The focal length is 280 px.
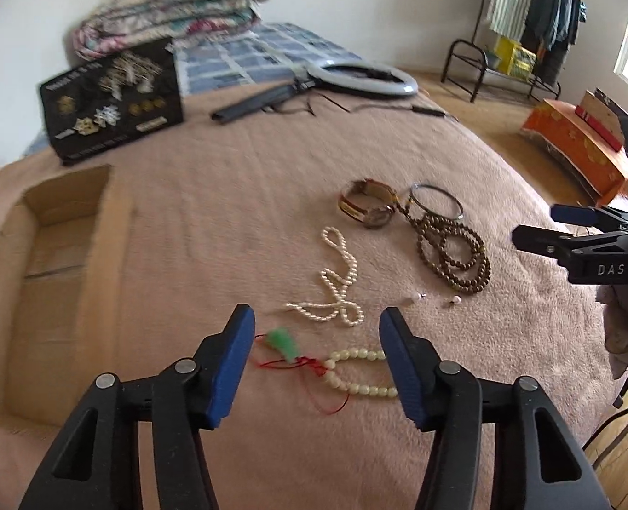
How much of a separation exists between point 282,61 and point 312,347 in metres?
0.73

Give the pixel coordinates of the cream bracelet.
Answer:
(359,375)

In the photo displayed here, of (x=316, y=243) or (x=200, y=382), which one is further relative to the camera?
(x=316, y=243)

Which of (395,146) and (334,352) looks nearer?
(334,352)

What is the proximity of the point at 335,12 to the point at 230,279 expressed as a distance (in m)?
1.72

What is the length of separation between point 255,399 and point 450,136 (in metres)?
0.48

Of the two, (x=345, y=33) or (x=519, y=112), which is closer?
(x=345, y=33)

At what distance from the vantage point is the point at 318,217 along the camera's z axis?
0.28m

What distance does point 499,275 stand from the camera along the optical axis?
10.16 inches

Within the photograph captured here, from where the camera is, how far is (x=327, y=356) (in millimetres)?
203

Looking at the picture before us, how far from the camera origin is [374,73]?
555mm

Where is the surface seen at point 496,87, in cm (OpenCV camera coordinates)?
(160.1, -143.6, 176.4)

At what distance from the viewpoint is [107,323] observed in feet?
0.58

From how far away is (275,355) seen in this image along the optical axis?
0.20 m

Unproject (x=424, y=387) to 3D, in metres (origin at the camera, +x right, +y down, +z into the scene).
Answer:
(0.031, 0.038, 0.070)

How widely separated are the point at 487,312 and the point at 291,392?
0.19 meters

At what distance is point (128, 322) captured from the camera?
19.8 cm

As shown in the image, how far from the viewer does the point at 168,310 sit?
0.21 metres
